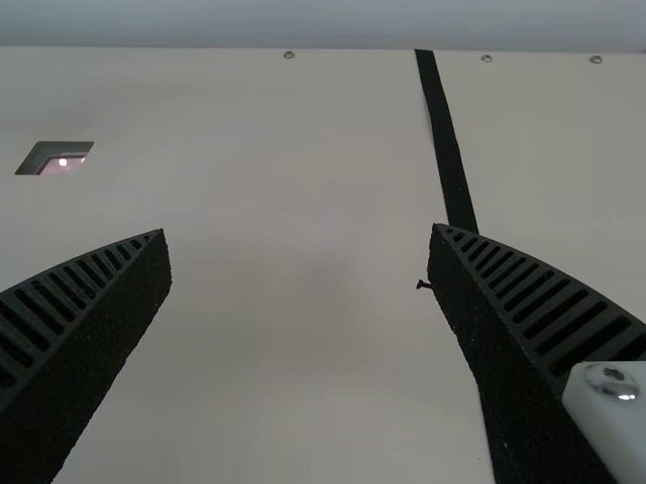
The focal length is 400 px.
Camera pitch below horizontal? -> 53°.
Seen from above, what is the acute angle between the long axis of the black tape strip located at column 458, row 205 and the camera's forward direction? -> 2°.
